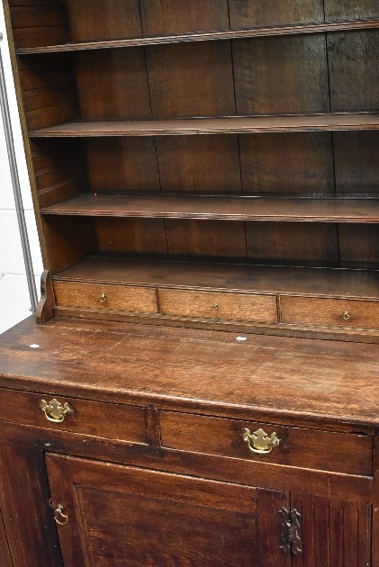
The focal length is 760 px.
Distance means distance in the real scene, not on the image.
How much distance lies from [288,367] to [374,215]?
1.43 feet

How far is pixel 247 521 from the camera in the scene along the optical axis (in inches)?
73.1

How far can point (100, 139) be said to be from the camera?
2347mm

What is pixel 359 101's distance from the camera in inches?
78.4

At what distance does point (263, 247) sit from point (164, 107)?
509 mm

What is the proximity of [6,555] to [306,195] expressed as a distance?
4.44 ft

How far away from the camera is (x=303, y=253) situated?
220 cm

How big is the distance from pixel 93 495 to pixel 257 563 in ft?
1.54

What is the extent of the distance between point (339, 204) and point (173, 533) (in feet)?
3.17

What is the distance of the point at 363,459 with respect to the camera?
1.67m

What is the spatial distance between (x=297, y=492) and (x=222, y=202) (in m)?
0.83

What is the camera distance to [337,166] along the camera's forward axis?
6.82 feet

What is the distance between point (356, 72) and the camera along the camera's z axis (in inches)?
77.8

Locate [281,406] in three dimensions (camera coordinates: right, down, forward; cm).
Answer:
(21, 28, 169)

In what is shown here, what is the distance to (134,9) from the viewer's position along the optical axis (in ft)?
7.11

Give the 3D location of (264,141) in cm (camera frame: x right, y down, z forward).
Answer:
(21, -40, 214)

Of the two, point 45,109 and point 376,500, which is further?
point 45,109

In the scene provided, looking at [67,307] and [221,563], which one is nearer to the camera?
[221,563]

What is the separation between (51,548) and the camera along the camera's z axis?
2.15 m

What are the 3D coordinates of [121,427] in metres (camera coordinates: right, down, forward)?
(-0.17, 0.36, 1.92)
